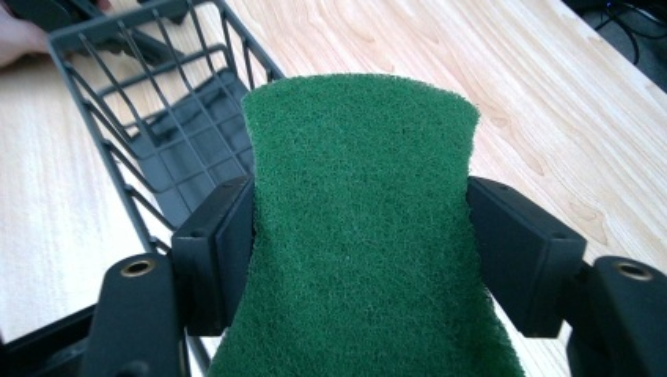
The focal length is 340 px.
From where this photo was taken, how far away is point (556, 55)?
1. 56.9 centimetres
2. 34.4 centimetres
2.
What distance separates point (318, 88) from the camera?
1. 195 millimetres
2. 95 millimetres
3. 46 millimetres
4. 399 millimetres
2.
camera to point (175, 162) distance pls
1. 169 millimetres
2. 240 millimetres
2.
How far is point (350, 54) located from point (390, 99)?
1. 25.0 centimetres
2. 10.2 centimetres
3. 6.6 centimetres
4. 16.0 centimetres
1.
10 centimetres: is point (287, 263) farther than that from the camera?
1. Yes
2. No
2.
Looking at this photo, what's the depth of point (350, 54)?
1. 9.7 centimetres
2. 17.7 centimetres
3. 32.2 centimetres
3.
